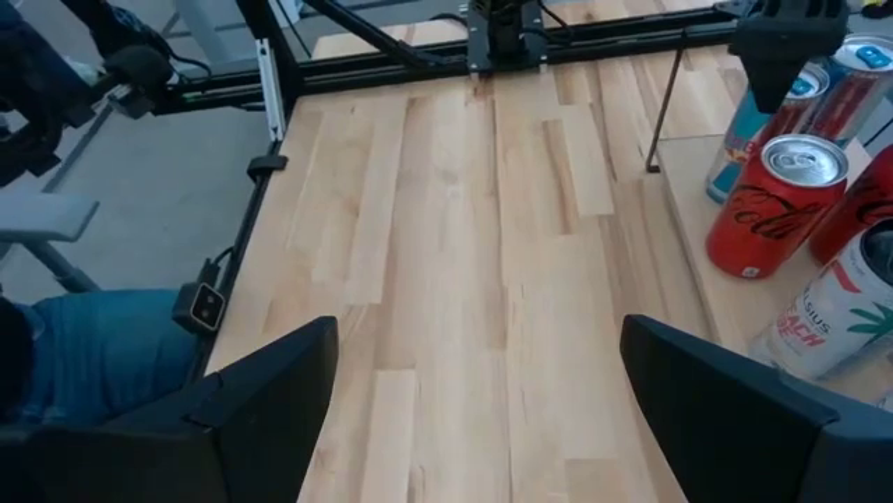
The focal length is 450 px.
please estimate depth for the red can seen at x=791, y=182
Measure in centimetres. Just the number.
31.7
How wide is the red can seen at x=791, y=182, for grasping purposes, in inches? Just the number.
2.6
